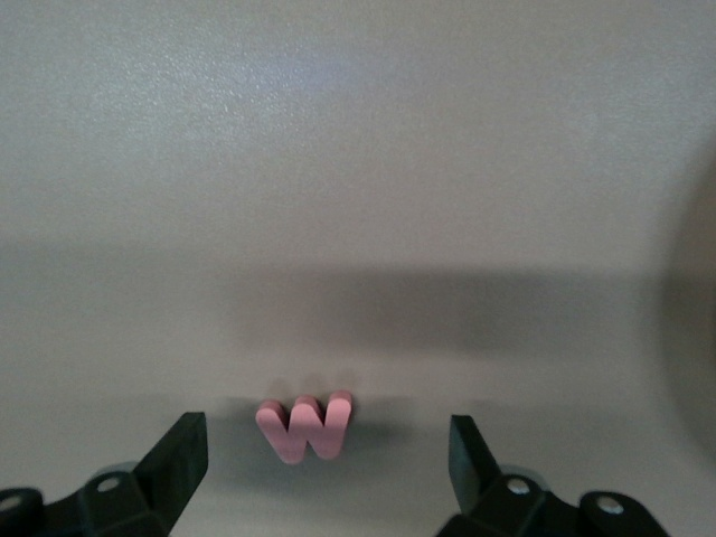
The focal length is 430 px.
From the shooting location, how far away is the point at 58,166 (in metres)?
0.154

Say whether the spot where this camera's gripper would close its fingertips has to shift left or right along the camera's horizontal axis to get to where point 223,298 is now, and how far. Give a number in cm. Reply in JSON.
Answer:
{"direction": "left", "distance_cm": 4.1}

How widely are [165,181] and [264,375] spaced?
0.265 feet

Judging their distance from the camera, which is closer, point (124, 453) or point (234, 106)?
point (234, 106)

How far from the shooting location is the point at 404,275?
6.34 inches

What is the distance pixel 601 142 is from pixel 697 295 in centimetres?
6.9

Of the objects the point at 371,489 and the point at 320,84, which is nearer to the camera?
the point at 320,84

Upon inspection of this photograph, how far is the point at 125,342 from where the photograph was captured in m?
0.165

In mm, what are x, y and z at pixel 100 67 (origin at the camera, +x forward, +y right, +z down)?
(149, -91, -70)

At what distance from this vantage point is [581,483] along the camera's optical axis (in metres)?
0.175

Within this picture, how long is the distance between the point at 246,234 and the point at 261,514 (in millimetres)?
115

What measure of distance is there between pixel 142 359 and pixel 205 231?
56 millimetres

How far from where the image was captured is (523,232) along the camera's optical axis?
0.520 ft

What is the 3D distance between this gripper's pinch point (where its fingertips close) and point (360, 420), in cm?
1.3

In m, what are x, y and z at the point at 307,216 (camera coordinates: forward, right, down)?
(0.157, -0.019, -0.020)

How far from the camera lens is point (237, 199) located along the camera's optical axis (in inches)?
6.15

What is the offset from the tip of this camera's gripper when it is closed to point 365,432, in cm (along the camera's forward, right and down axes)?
(0.7, 1.3, 0.4)

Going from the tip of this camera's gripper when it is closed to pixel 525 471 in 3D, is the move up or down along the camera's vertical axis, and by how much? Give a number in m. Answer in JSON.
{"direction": "down", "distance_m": 0.022}

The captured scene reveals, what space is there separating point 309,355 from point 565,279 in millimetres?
101

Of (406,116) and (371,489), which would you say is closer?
(406,116)

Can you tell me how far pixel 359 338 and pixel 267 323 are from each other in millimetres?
35

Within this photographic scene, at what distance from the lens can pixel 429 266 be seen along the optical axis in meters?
0.160

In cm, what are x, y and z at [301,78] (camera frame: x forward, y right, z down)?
(15.0, -2.1, -6.7)

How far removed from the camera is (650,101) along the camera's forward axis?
5.95 inches

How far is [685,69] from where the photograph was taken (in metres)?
0.150
